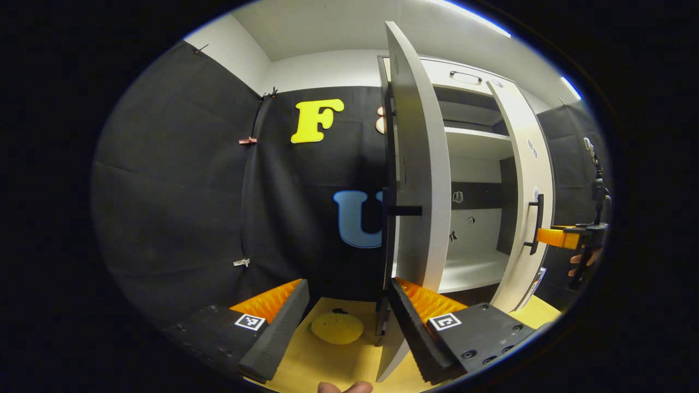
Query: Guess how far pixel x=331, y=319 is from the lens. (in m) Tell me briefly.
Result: Around 0.547 m.
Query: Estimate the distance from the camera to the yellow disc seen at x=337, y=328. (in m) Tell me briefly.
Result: Close to 0.485 m.
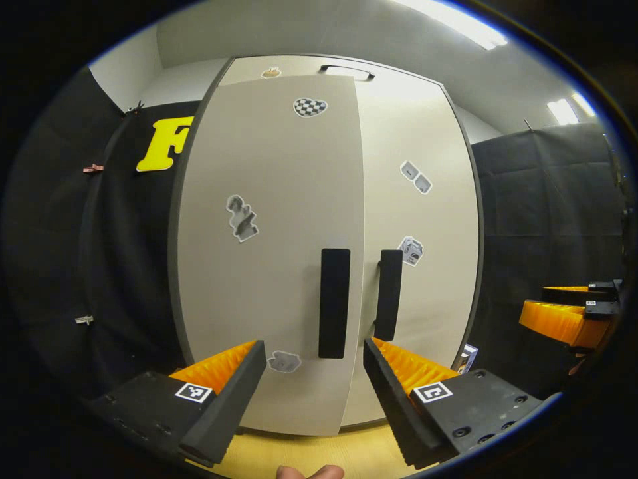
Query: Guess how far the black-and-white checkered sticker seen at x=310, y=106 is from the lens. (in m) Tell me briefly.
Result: Around 0.239 m.
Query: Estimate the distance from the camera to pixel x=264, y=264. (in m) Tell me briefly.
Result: Close to 0.232 m.
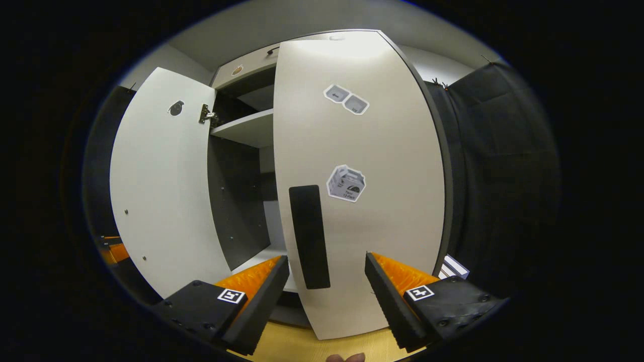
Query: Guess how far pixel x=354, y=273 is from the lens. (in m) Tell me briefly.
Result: Around 0.186 m.
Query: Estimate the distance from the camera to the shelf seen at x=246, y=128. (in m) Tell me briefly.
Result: Close to 0.380 m.
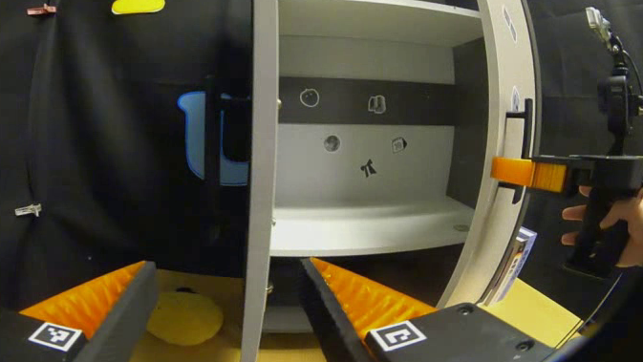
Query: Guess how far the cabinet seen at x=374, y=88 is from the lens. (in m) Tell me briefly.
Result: Around 0.695 m.
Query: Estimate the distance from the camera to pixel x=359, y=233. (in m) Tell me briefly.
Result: Close to 0.562 m.
